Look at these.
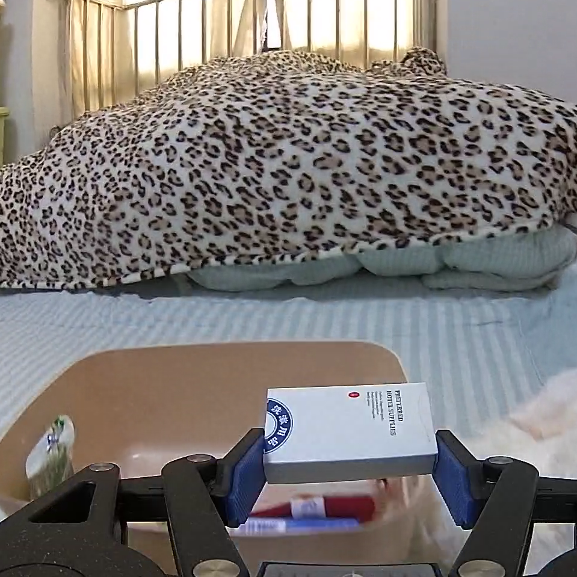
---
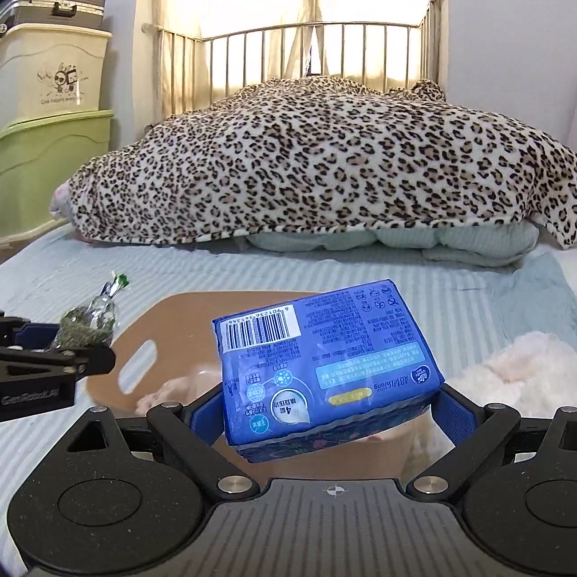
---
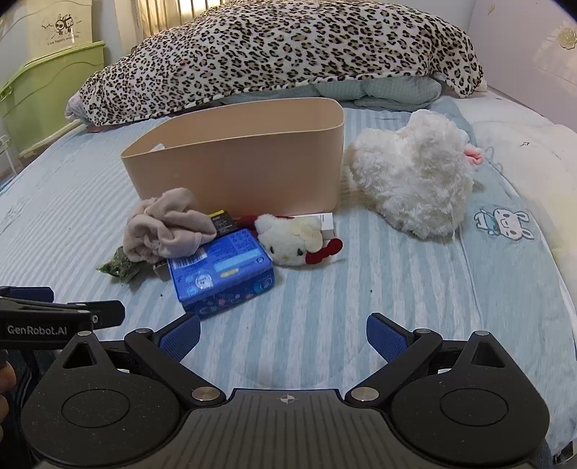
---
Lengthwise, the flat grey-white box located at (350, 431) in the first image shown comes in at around 5.1 cm.
